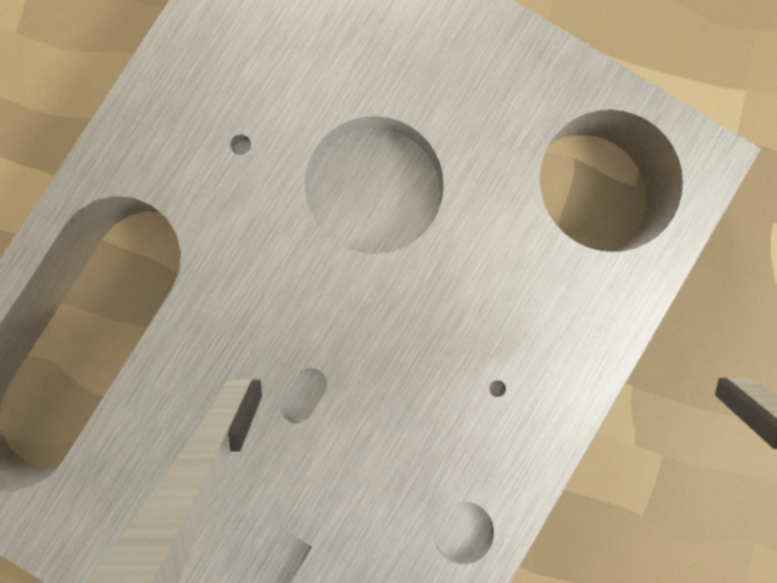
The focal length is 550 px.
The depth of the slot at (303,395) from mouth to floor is 0.2 in.
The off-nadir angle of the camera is 3°.
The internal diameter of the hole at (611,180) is 1.6 in.
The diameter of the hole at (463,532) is 0.7 in.
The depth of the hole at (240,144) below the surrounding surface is 0.2 in.
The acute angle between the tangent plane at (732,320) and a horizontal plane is 0°.
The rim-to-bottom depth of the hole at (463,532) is 0.2 in.
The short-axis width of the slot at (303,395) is 0.4 in.
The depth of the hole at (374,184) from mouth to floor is 0.4 in.
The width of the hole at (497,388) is 0.2 in.
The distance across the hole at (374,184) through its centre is 1.6 in.
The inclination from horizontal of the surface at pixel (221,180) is 0°.
